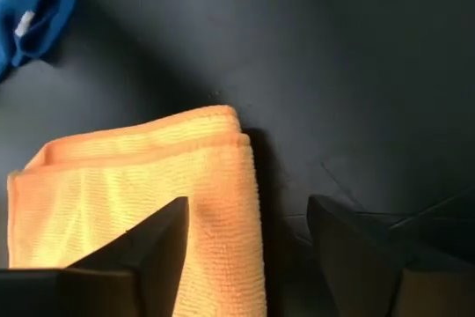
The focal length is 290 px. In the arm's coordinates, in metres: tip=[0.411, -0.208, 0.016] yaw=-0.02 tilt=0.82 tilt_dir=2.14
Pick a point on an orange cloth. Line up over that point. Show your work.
Orange cloth: at (87, 190)
Going straight down, the gripper lands at: (256, 212)
Error right in the image ≈ -0.100 m
Error up in the image ≈ 0.018 m
Image right, in the arm's axes = (cos(yaw), sin(yaw)) = (cos(-0.02), sin(-0.02)) = (1.000, -0.020)
Image up, in the arm's axes = (-sin(yaw), cos(yaw)) = (0.020, 1.000)
Move = error right × image right + error up × image up = -0.100 × (1.000, -0.020) + 0.018 × (0.020, 1.000) = (-0.100, 0.020) m
Target = tip + move = (0.411, -0.208) + (-0.100, 0.020) = (0.311, -0.188) m
Length of the move = √((-0.100)² + 0.020²) = 0.102 m
Lined up already (within 0.02 m)? 0.102 ≥ 0.02, so no
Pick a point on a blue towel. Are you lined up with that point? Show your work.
Blue towel: at (11, 34)
Going straight down, the gripper lands at: (256, 212)
Error right in the image ≈ -0.267 m
Error up in the image ≈ 0.201 m
Image right, in the arm's axes = (cos(yaw), sin(yaw)) = (cos(-0.02), sin(-0.02)) = (1.000, -0.020)
Image up, in the arm's axes = (-sin(yaw), cos(yaw)) = (0.020, 1.000)
Move = error right × image right + error up × image up = -0.267 × (1.000, -0.020) + 0.201 × (0.020, 1.000) = (-0.263, 0.206) m
Target = tip + move = (0.411, -0.208) + (-0.263, 0.206) = (0.148, -0.002) m
Length of the move = √((-0.263)² + 0.206²) = 0.334 m
Lined up (within 0.02 m)? 0.334 ≥ 0.02, so no
